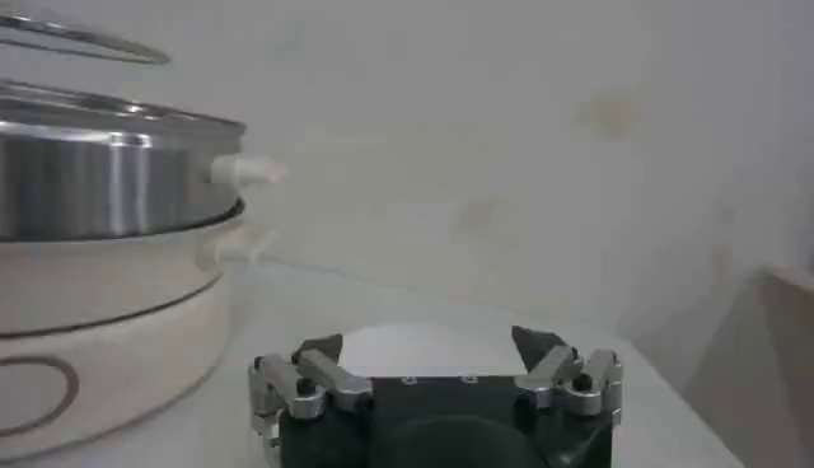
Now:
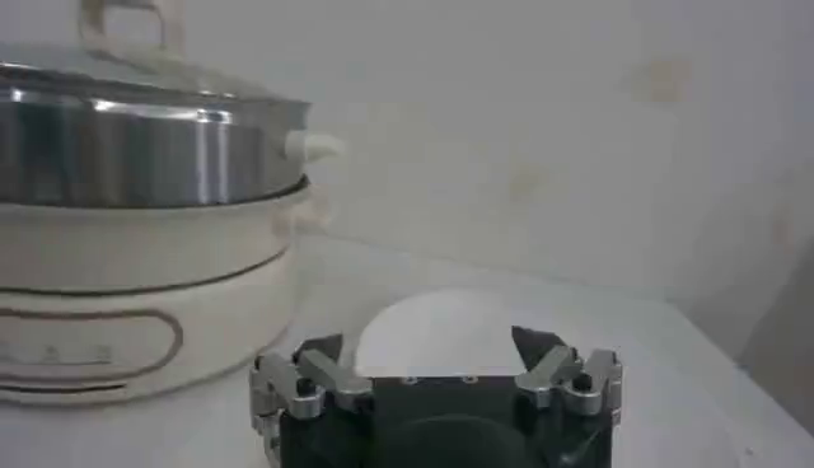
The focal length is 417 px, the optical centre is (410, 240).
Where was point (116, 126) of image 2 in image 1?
[11, 148]
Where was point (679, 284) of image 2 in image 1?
[626, 319]
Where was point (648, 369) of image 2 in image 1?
hidden
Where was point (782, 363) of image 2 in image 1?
[720, 397]
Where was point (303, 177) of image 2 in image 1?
[238, 203]
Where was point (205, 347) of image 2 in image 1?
[112, 393]
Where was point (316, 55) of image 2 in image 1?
[270, 78]
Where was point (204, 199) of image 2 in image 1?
[118, 229]
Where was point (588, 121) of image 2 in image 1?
[539, 158]
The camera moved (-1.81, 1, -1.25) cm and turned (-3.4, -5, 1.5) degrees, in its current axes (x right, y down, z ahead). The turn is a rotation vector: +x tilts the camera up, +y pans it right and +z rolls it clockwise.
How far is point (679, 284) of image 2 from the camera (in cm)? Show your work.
Match in image 1: (626, 319)
Lens distortion: small
Without the rotation = (626, 319) rotated by (3.4, 5, -1.5) degrees = (674, 291)
Parallax in y = 291 - 284 = 7 px, too small to triangulate
Depth by eye ≈ 63.6 cm
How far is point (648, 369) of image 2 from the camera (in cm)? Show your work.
Match in image 1: hidden, so can't triangulate
Depth by eye ≈ 41.8 cm
